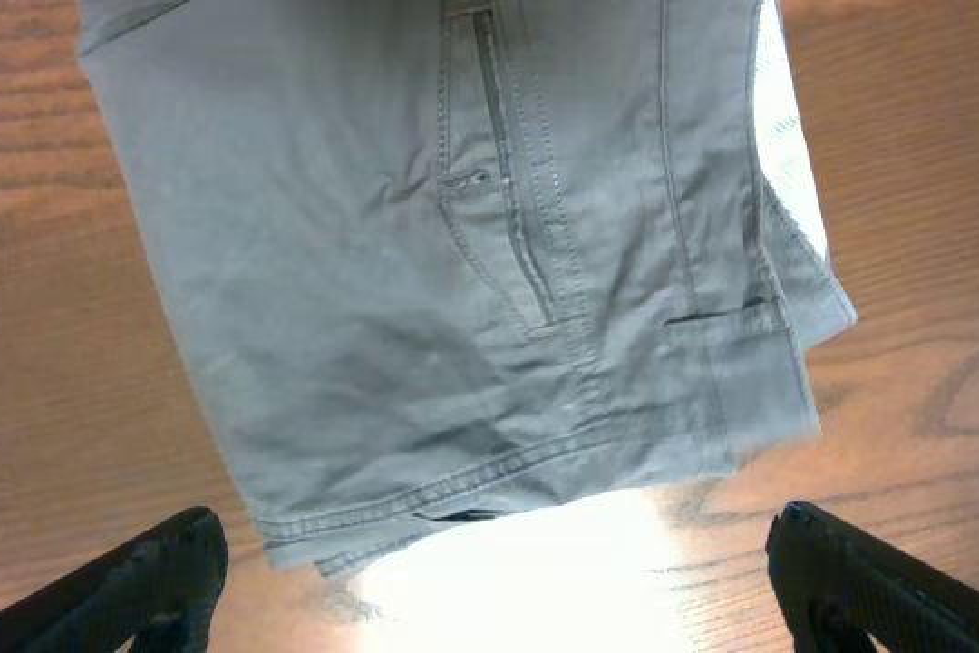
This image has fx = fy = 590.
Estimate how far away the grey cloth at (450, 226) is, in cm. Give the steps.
Actual size ≈ 30.7 cm
Endpoints: (161, 300), (801, 137)
Size in pixels = sqrt((801 - 161)^2 + (300 - 137)^2) = 660 px
Depth = focal length * actual size / size in pixels = 590 * 30.7 / 660 = 27.4 cm
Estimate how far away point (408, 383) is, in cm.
28.0
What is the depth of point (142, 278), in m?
0.270
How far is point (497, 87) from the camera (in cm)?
25.7
